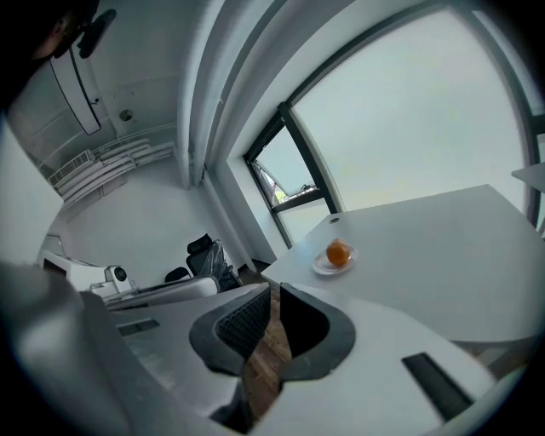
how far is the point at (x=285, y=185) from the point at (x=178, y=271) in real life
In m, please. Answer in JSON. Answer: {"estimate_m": 2.21}
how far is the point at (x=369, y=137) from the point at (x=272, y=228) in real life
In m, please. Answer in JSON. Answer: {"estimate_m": 1.50}
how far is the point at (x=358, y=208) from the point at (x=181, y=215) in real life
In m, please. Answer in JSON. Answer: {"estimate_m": 2.65}
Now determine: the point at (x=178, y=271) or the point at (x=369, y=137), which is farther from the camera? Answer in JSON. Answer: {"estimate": "point at (x=178, y=271)"}
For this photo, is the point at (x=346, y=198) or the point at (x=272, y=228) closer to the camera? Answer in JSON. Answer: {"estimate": "point at (x=346, y=198)"}
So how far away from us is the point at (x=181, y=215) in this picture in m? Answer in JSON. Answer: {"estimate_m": 2.06}
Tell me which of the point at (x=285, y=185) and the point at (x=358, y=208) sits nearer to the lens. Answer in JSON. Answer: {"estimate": "point at (x=358, y=208)"}
